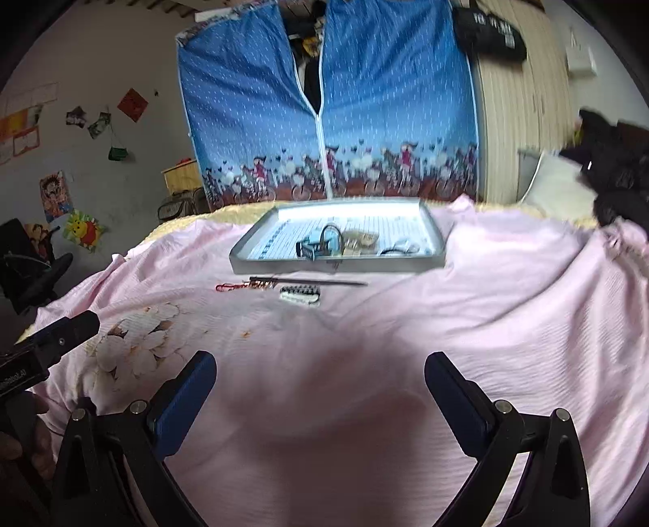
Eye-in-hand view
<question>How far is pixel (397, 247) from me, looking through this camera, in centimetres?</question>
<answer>40.5 cm</answer>
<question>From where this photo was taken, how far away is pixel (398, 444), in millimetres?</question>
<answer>140 mm</answer>
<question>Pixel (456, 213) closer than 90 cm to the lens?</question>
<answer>Yes</answer>
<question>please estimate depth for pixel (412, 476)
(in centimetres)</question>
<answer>11.8 cm</answer>
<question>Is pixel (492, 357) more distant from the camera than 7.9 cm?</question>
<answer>Yes</answer>
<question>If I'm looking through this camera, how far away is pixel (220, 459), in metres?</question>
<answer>0.142 m</answer>
